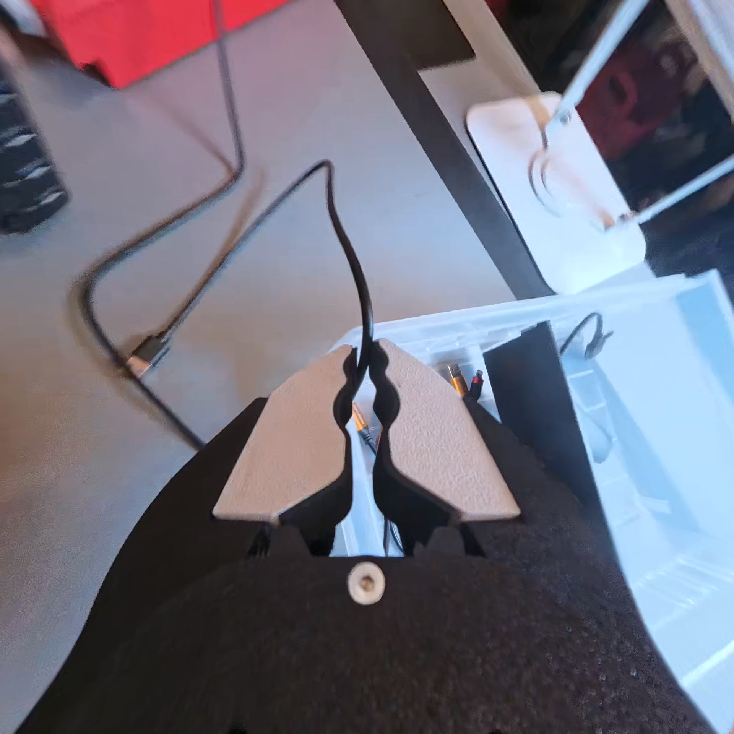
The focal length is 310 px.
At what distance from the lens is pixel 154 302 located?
0.220 meters

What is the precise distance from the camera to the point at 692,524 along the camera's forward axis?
0.260 meters

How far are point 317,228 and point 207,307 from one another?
11.1 cm

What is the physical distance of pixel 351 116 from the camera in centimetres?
29.3

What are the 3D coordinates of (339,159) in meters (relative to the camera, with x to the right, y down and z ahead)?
(-0.025, -0.189, 0.281)

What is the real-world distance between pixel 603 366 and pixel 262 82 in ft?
1.362

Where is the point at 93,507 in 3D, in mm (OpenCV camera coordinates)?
(-168, 86, 190)

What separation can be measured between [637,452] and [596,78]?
5.314 ft

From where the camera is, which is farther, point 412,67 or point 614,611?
point 412,67

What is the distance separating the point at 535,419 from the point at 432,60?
0.390m

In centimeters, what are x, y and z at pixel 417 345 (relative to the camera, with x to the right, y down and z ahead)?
(3.1, -1.3, 19.2)

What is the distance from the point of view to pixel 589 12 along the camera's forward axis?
4.215 feet

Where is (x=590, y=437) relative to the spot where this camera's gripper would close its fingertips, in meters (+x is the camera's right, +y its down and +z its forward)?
(0.213, 0.075, 0.149)

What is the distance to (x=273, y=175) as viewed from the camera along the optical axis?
0.262 metres

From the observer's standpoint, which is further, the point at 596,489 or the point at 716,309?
the point at 716,309

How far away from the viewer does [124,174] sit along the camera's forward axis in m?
0.230

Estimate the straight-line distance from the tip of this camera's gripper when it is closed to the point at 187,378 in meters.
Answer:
0.146

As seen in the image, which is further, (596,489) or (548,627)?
(596,489)

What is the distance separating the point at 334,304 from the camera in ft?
0.837

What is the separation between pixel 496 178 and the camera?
1.056 ft

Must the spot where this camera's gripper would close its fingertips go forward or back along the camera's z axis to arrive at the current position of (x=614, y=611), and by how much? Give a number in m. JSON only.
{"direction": "back", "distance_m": 0.094}

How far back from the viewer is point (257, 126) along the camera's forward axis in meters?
0.266

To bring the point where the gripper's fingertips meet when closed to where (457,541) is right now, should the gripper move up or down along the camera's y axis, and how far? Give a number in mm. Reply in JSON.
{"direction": "down", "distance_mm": 41}

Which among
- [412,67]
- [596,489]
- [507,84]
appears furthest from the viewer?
[507,84]

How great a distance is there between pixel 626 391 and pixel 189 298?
38.7 centimetres

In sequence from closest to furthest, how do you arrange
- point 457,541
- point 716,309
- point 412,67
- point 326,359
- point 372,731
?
point 372,731 → point 457,541 → point 326,359 → point 716,309 → point 412,67

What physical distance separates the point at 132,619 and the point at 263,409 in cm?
5.1
